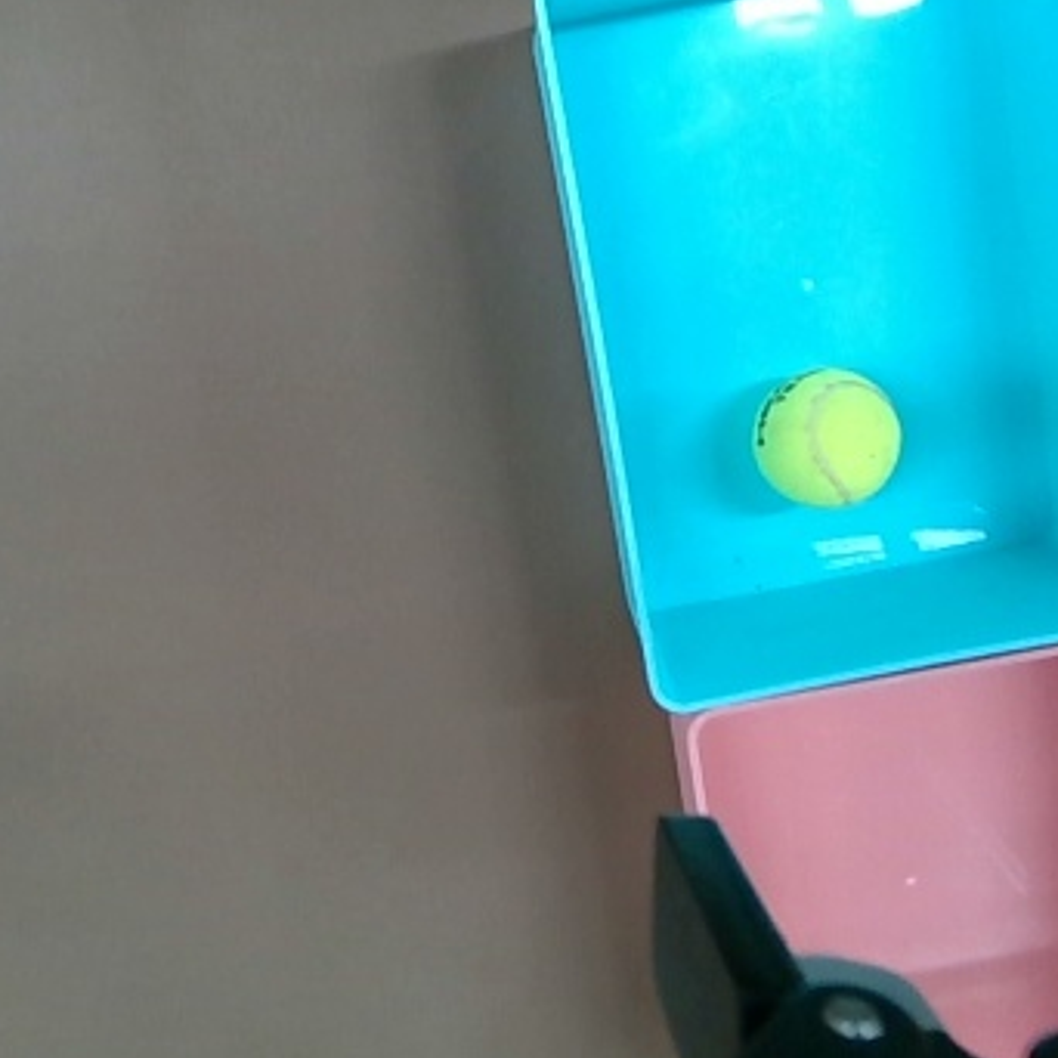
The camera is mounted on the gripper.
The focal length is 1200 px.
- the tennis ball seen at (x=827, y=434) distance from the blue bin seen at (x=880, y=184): 0.135 m.
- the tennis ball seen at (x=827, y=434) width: 0.063 m.
